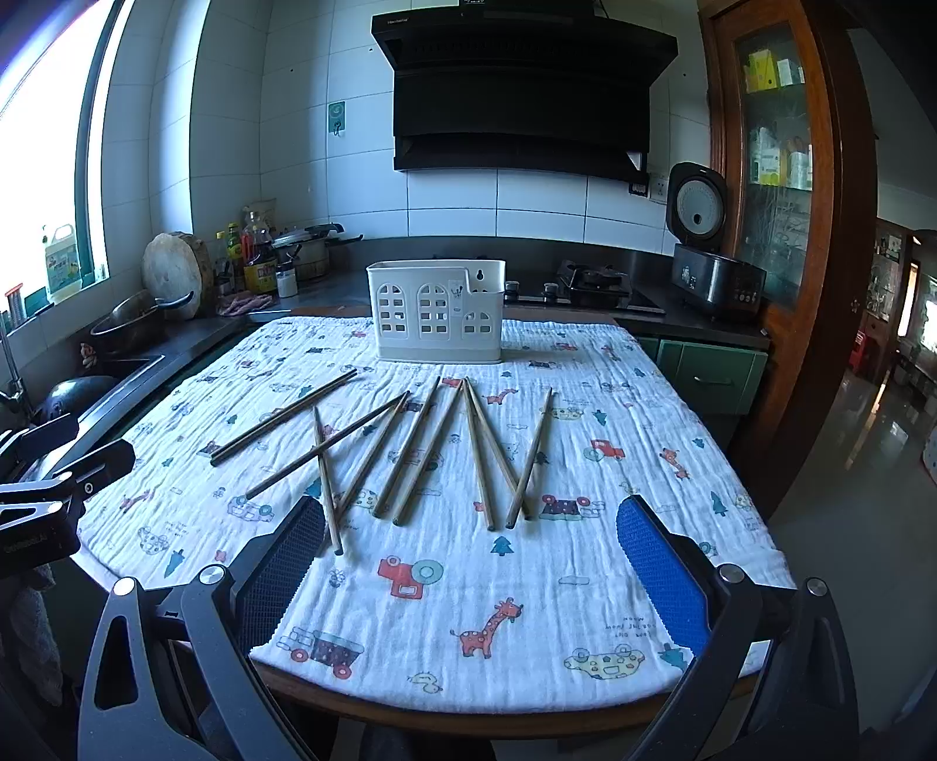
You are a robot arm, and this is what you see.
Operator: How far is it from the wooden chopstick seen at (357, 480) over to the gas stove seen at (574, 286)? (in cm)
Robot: Approx. 89.8 centimeters
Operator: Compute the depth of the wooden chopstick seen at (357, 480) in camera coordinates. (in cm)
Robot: Approx. 30.8 centimeters
